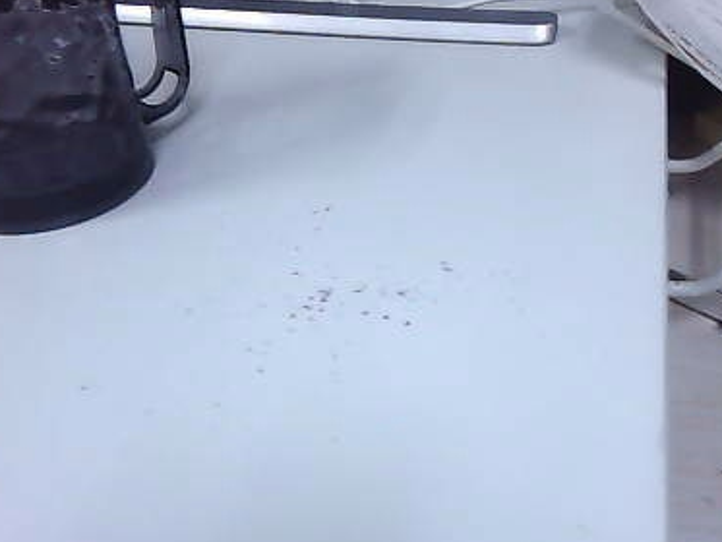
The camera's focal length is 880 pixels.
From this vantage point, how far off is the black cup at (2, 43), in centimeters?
about 26.9 centimeters

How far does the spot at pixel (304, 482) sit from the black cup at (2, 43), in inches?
about 6.3 inches

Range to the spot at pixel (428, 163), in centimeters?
about 31.8 centimeters

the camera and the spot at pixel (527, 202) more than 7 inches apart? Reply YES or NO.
YES

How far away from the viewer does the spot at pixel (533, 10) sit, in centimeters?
about 40.6 centimeters

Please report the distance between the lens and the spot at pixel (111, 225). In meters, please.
about 0.301 meters

